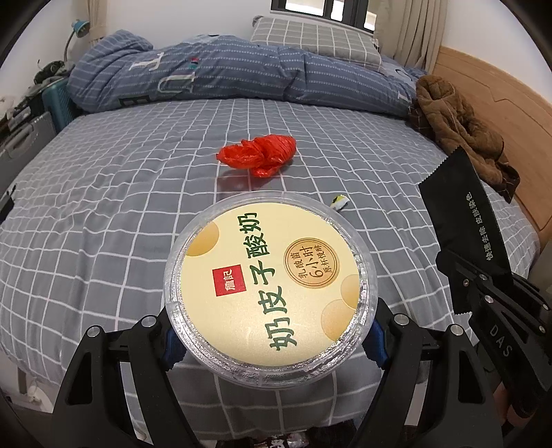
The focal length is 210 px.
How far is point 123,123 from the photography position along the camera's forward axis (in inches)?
19.61

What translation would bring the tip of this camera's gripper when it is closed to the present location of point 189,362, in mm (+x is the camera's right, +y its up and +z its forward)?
(-70, -78, 9)

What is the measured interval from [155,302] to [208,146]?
31.7cm

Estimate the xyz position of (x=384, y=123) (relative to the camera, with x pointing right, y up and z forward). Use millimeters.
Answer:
(457, 424, 715)

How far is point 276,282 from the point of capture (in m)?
0.078

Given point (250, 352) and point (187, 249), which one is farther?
point (187, 249)

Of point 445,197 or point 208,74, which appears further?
point 208,74

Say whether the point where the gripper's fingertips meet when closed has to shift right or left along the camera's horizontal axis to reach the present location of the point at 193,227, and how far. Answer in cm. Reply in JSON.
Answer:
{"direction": "left", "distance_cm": 3.6}

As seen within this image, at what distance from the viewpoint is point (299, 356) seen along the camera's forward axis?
6.3 centimetres

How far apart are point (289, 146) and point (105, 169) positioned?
0.355 metres

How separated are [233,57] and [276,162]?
56.6 cm

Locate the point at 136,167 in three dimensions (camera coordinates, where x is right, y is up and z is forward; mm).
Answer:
(-250, 107, 317)

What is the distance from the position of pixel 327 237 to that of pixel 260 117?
0.562 metres

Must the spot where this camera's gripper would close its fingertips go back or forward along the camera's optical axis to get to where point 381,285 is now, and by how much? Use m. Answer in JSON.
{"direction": "forward", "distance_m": 0.074}

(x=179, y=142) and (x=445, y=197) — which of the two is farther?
(x=179, y=142)

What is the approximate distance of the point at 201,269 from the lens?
0.257 feet

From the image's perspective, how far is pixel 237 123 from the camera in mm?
493

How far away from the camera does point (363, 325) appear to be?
71 millimetres

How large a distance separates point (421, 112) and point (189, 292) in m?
1.067

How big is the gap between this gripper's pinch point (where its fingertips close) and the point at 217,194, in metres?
0.192

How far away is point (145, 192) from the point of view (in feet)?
0.891

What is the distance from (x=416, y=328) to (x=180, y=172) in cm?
34.9

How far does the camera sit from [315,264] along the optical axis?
0.273ft

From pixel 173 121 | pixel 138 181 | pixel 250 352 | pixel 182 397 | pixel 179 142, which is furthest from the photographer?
pixel 173 121

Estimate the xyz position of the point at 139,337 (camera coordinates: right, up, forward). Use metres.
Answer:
(-0.052, -0.043, 0.062)

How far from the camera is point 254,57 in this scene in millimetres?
562

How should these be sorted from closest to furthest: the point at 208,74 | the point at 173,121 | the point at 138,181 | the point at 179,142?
the point at 138,181
the point at 179,142
the point at 173,121
the point at 208,74
